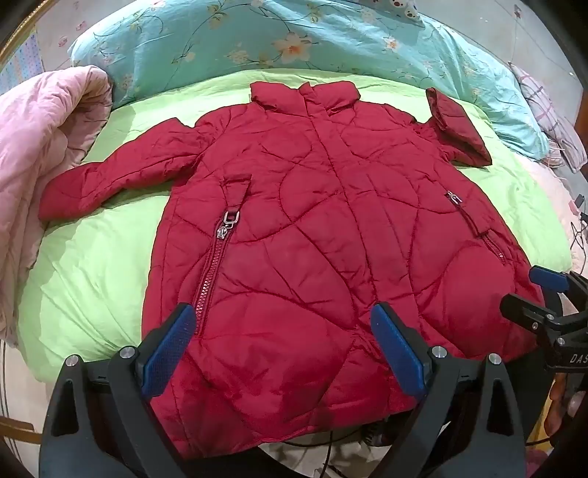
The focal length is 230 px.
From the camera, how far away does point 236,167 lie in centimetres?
29.4

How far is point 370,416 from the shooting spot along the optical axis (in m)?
0.157

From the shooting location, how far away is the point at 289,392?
0.523 feet

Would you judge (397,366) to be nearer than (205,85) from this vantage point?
Yes

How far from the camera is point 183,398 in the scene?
0.138m

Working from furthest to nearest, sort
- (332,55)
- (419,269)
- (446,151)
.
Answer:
(332,55)
(446,151)
(419,269)

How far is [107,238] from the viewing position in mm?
275

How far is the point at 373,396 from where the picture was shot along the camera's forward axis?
163 mm

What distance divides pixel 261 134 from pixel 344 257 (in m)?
0.254

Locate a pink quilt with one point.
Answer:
(40, 146)

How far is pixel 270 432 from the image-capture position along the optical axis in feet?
0.474

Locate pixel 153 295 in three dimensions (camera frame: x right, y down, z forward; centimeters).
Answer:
(-12.1, 5.2, 18.4)

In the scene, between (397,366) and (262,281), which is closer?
(397,366)

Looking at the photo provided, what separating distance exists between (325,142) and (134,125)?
490 mm

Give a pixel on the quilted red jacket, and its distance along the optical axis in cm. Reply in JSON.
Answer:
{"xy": [294, 228], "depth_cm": 24.3}

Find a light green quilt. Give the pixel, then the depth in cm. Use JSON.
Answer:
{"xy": [92, 279], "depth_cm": 23.3}

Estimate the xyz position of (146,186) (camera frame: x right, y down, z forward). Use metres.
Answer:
(-0.218, -0.085, 0.310)

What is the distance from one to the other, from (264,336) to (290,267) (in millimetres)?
71

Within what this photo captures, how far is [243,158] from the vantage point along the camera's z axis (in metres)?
0.309

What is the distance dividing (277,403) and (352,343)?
0.088m
